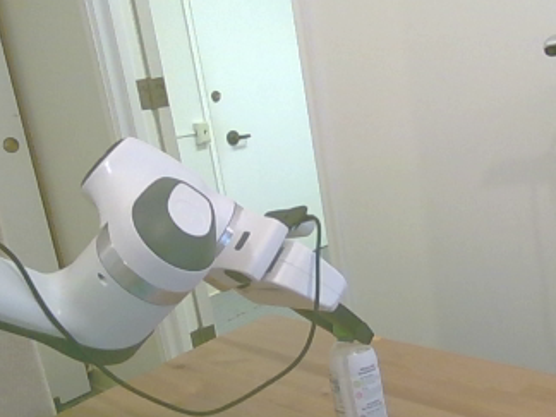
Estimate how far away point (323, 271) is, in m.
0.67
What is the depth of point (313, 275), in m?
0.66
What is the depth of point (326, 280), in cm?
67.0
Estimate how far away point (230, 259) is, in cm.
66.6
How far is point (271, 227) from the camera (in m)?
0.66
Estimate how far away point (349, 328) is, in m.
0.77
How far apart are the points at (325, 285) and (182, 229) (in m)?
0.16
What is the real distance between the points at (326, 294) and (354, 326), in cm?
11.7
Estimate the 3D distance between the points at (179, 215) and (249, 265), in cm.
8.9
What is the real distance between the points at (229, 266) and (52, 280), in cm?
15.8
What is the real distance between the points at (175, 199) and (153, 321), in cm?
11.3
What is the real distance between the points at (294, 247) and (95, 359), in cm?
20.8
